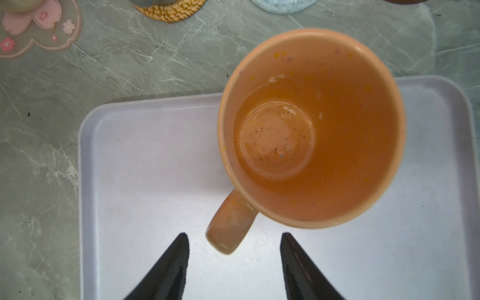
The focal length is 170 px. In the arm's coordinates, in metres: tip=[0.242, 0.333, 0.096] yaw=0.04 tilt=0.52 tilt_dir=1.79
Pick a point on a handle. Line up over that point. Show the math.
Handle: pixel (230, 228)
Spot straight below the gripper: (232, 241)
Gap right in the picture: about -0.001 m
Gap up in the picture: about 0.008 m
Picture right, in the arm's axes = (cos(yaw), sin(yaw)) = (cos(0.04), sin(0.04)) = (0.999, 0.040)
Picture up, in the arm's axes = (-sin(yaw), cos(yaw)) = (-0.040, 0.999)
Move = gap right * picture right + gap up * picture up = -0.001 * (0.999, 0.040) + 0.008 * (-0.040, 0.999) = (-0.001, 0.008) m
New position = tip + move = (0.242, 0.333) + (-0.001, 0.008) = (0.241, 0.341) m
Distance to move = sqrt((-0.001)^2 + 0.008^2) = 0.008 m
Lined up already (within 0.02 m)? 0.008 < 0.02, so yes
